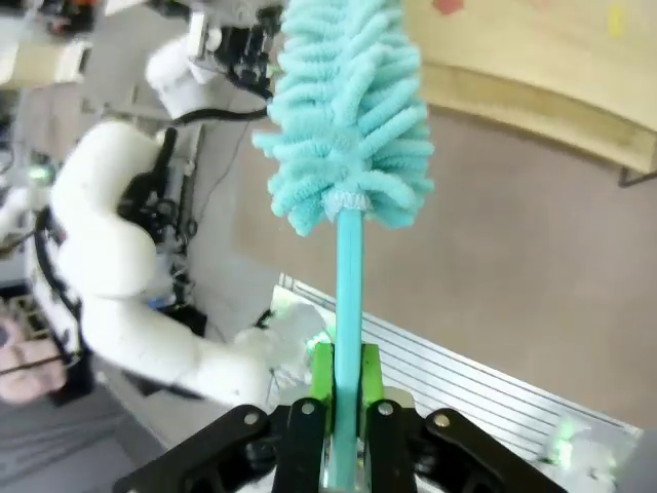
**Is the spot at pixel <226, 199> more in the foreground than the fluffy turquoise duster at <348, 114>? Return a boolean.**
False

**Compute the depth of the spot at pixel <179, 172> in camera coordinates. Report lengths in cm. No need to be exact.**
216 cm.

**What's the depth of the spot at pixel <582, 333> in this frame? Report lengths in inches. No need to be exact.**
21 in.

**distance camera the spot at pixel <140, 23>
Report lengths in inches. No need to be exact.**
85 in.

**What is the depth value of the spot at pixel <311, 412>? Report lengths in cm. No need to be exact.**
11 cm.

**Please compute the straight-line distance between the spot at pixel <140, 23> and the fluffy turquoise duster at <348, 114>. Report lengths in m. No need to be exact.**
3.01 m.

